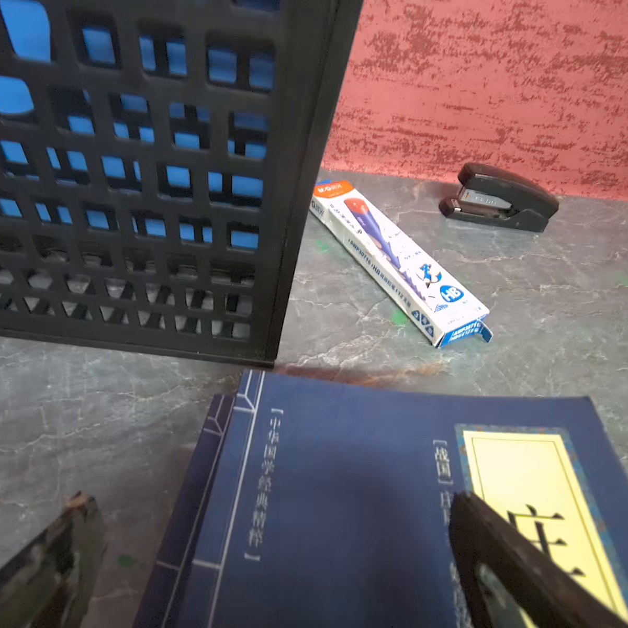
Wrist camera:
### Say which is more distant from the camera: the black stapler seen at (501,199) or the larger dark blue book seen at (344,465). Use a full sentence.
In terms of distance to the camera, between the black stapler seen at (501,199) and the larger dark blue book seen at (344,465) the larger belongs to the black stapler.

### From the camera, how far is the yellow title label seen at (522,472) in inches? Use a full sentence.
The distance from the camera to the yellow title label seen at (522,472) is 4.5 inches.

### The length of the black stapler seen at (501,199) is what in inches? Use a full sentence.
The physical length of the black stapler seen at (501,199) comes to roughly 3.8 inches.

